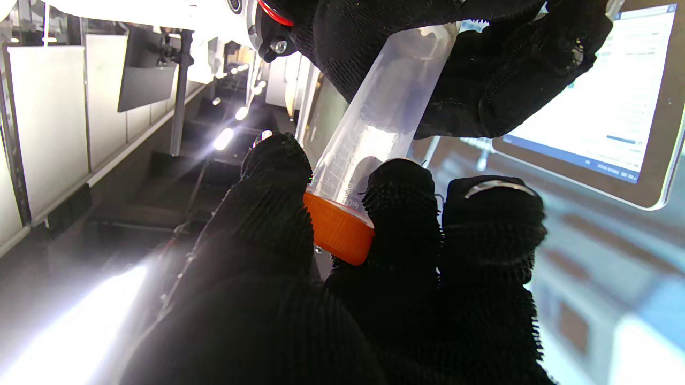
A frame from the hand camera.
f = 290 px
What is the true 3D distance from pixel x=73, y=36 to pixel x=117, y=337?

Approximately 2.74m.

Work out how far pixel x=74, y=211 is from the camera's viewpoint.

3.07m from the camera.

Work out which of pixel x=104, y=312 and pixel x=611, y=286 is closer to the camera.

Pixel x=611, y=286.

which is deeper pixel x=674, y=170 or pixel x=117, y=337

Pixel x=117, y=337, by depth.

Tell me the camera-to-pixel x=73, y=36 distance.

It's 2.70m away.

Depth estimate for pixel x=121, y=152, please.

About 3.74m from the camera.

